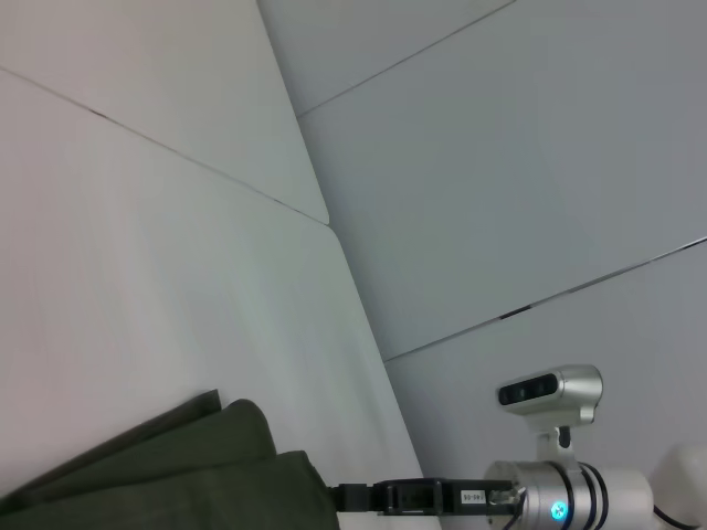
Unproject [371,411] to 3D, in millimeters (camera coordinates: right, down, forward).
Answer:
(29, 163, 771)

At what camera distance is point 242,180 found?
27.17 inches

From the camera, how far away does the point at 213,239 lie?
1.898 feet

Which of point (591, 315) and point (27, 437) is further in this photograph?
point (591, 315)

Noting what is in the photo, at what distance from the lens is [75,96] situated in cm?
47.2

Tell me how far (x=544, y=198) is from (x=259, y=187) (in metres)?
0.366

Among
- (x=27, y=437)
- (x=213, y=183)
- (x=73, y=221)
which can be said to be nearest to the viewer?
(x=27, y=437)

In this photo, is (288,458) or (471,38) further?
(471,38)

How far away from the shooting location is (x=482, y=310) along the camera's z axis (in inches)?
34.15

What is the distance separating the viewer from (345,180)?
94.6 cm

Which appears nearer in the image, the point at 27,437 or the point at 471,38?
the point at 27,437

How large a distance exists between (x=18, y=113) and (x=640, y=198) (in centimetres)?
68.3

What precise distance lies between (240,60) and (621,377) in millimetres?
601

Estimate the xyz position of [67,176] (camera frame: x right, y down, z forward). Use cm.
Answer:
(-17.6, -5.9, 42.9)

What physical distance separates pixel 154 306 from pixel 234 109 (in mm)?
356

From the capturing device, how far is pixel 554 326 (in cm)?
83.6

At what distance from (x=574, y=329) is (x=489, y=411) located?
147mm

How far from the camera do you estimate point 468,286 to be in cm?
87.6

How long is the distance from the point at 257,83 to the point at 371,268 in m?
0.287

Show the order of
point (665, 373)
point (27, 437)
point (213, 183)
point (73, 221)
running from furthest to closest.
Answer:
point (665, 373) > point (213, 183) > point (73, 221) > point (27, 437)

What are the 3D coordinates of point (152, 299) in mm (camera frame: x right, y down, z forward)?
(-131, 21, 458)

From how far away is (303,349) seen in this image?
2.166 feet

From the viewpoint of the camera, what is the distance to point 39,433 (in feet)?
1.074
